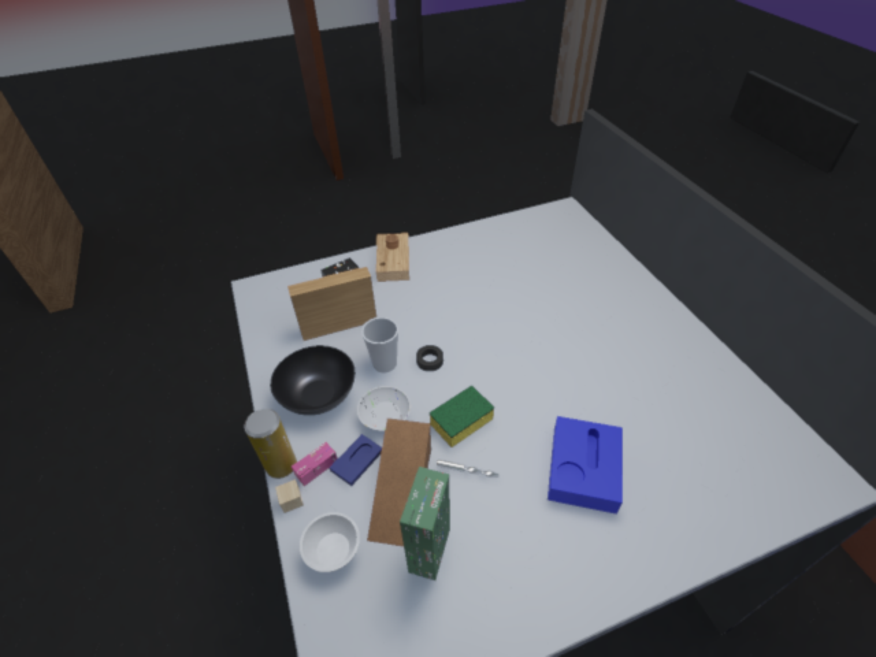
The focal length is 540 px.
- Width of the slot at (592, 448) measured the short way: 0.7 inches
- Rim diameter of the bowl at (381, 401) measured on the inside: 3.6 inches
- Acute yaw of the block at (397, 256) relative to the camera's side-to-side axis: 87 deg
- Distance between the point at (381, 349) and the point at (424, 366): 3.9 inches
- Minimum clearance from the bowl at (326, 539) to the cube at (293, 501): 2.0 inches
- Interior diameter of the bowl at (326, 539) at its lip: 3.1 inches
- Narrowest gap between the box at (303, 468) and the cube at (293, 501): 0.3 inches
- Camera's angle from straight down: 44 deg
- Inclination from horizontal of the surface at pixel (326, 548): 1 deg
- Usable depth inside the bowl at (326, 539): 1.2 inches
